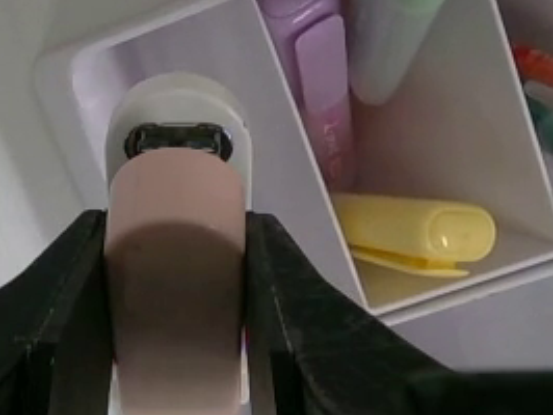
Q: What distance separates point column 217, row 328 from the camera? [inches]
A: 5.1
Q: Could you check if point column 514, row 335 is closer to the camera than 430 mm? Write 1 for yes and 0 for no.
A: 1
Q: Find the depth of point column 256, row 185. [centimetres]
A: 23.8
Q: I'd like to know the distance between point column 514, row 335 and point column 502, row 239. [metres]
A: 0.044
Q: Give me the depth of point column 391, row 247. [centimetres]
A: 20.5
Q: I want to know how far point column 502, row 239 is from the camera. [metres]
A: 0.229
